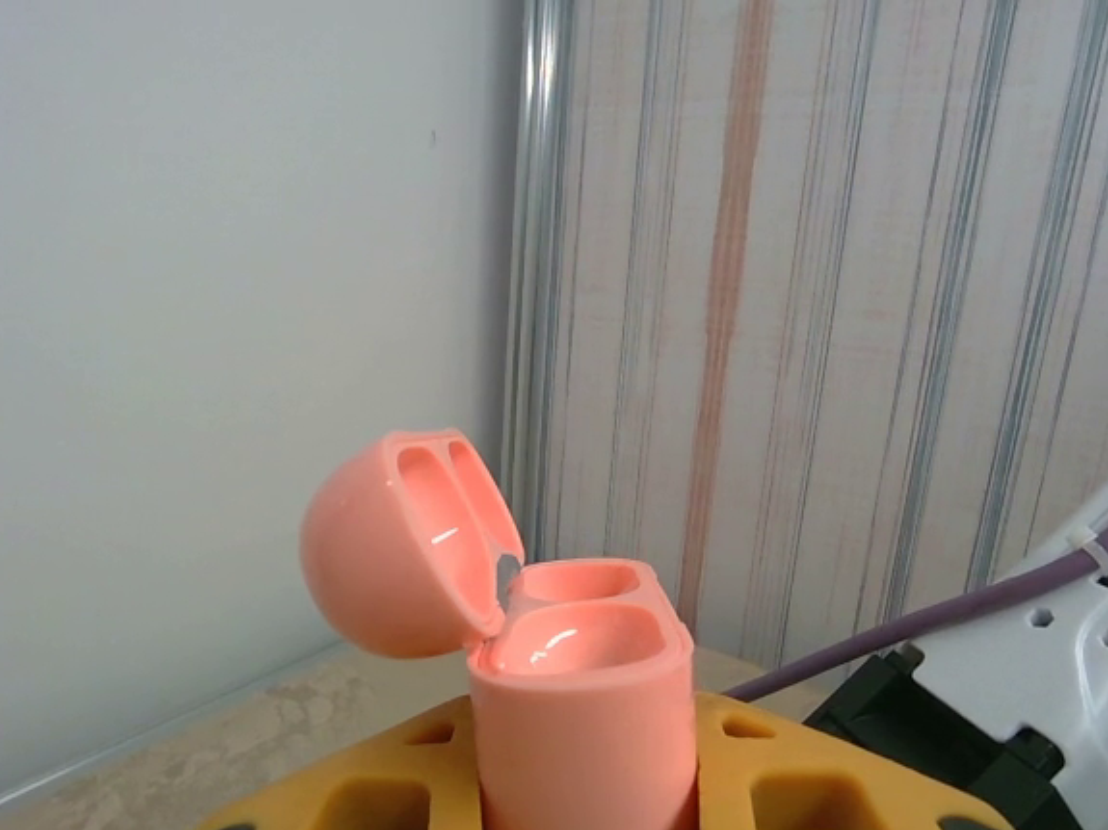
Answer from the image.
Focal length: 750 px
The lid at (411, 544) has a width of 2.0 cm.
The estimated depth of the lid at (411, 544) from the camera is 6.5 cm.
